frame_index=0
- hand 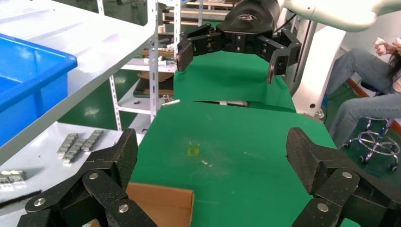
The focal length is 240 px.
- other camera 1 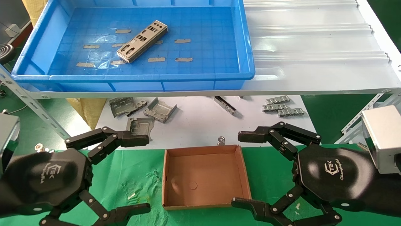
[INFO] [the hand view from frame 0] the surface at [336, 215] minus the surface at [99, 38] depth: -51.8 centimeters
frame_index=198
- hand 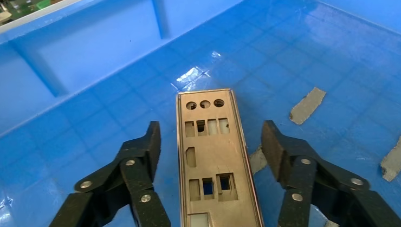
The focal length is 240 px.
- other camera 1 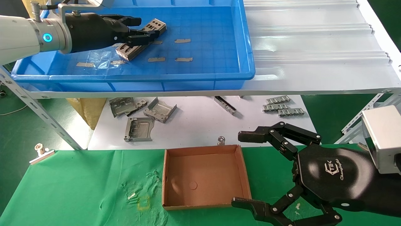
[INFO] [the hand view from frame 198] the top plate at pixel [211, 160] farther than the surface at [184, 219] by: 2.3 centimeters
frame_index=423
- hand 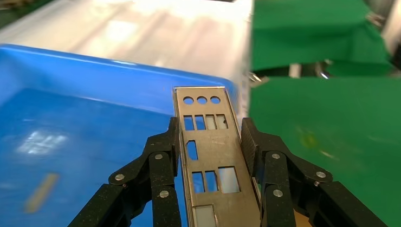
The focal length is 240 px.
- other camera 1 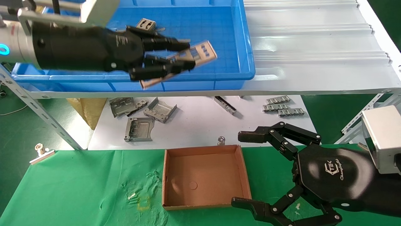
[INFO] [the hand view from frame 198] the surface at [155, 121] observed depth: 16.0 centimeters
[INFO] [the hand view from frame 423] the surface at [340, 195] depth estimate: 9.1 centimeters
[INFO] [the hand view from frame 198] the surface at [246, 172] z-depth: 16.0 centimeters
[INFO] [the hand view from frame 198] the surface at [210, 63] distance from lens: 25.3 centimeters
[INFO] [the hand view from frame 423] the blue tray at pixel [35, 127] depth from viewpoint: 31.3 centimeters
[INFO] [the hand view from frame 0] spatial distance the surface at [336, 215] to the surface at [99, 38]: 64.1 centimeters
